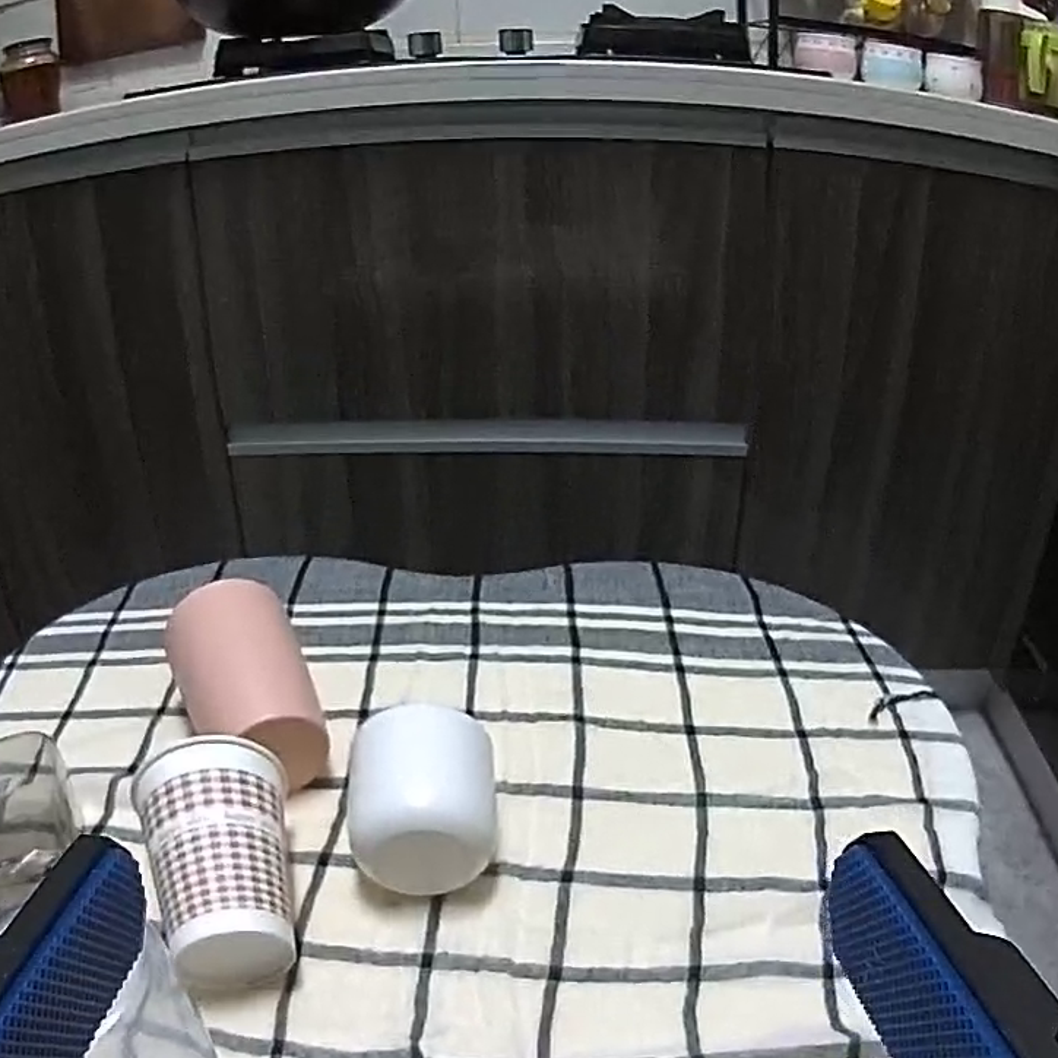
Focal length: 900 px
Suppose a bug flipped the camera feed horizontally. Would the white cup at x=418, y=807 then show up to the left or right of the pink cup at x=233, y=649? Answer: left
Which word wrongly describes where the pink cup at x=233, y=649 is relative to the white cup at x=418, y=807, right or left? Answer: right
